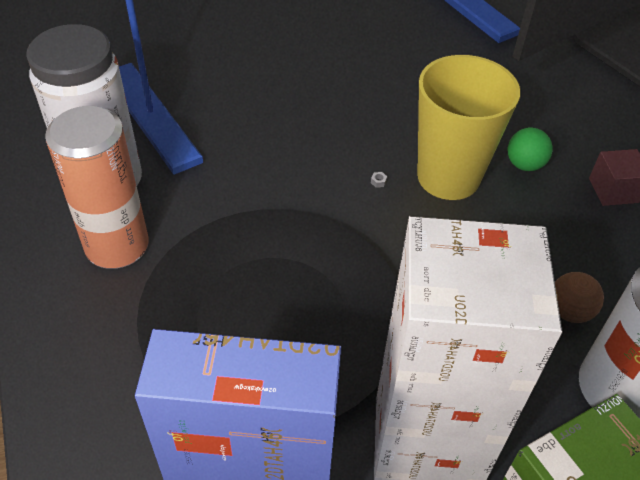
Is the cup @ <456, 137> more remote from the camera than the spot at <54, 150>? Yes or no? yes
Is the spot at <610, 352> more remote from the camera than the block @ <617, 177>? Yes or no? no
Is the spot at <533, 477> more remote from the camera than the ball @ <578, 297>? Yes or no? no
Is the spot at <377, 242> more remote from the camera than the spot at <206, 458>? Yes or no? yes
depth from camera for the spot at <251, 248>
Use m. 0.624 meters
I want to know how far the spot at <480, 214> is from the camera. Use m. 0.665 meters
